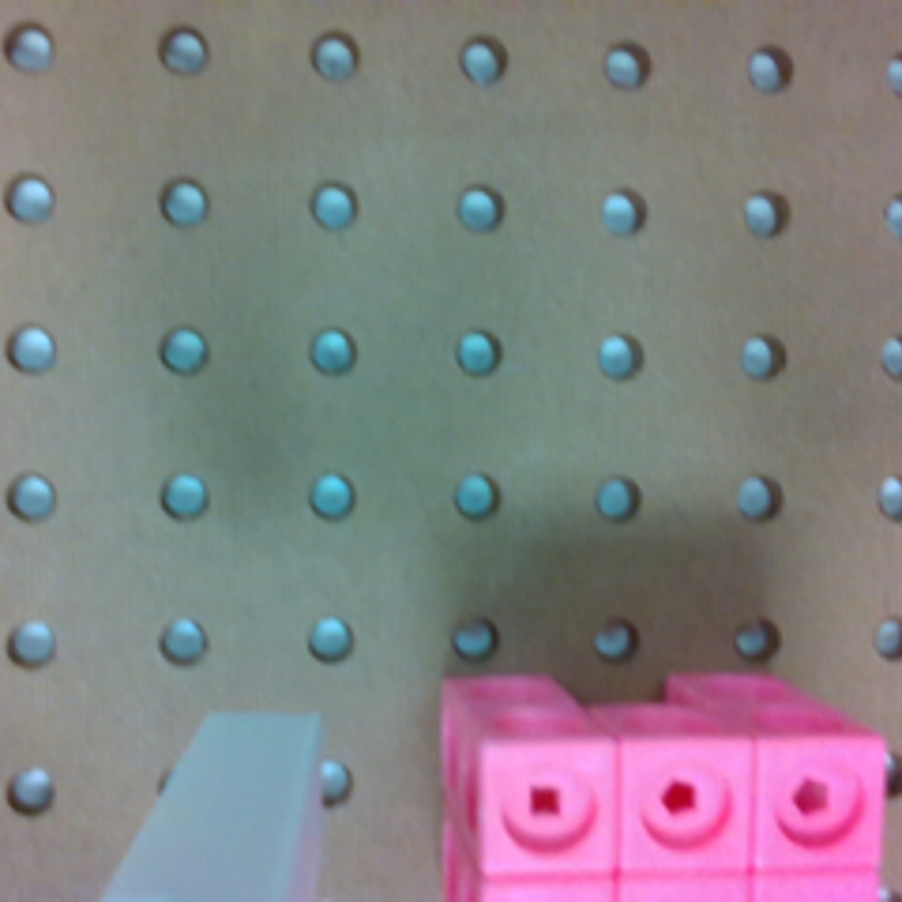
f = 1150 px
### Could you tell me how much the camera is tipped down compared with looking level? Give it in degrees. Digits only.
82

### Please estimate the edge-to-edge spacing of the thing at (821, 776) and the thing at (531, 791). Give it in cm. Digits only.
2.1

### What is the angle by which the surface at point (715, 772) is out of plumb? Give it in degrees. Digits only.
86

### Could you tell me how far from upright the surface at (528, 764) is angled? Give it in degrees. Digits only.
89

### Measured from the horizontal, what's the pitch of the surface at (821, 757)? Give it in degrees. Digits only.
3

